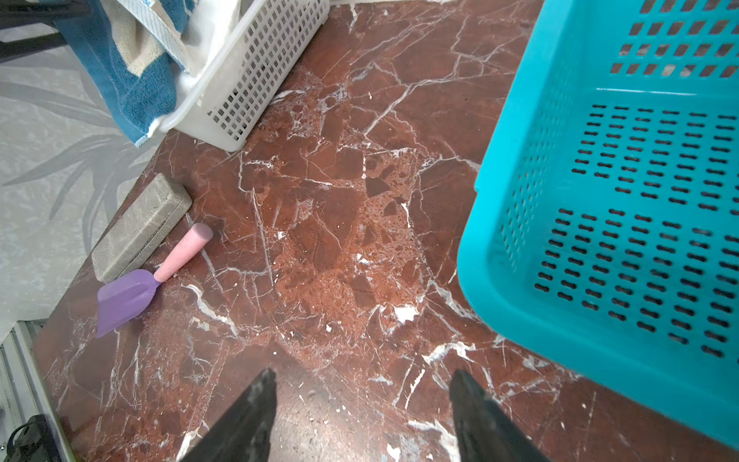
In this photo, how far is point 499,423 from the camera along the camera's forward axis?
0.068 m

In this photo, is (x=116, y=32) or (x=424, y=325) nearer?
(x=424, y=325)

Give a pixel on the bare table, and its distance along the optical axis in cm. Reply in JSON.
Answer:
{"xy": [320, 200], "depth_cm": 31.2}

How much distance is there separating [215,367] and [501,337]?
29.2 cm

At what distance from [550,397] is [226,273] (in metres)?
0.341

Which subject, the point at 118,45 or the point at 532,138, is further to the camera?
the point at 118,45

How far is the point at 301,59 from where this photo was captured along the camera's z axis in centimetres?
41.8

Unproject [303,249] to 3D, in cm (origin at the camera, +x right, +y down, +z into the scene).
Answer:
(-6.5, 1.8, 29.8)

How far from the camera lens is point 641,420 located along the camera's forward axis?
0.163 metres

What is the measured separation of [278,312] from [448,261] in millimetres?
184

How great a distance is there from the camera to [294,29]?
1.236 ft

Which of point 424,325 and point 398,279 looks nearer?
point 424,325

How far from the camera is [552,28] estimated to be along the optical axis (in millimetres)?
156

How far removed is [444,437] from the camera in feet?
0.643

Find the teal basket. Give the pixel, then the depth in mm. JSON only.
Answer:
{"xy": [599, 200], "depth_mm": 206}

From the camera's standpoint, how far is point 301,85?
0.397 metres

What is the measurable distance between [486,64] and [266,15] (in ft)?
0.901

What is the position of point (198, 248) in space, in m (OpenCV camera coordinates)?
(-0.210, 0.020, 0.338)

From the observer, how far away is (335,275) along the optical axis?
27.3cm
